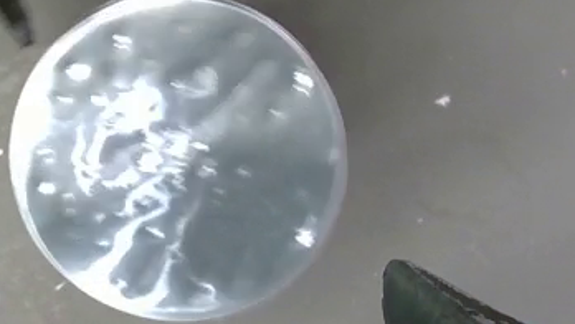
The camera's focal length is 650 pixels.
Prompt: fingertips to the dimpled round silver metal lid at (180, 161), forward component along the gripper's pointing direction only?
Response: 29 millimeters

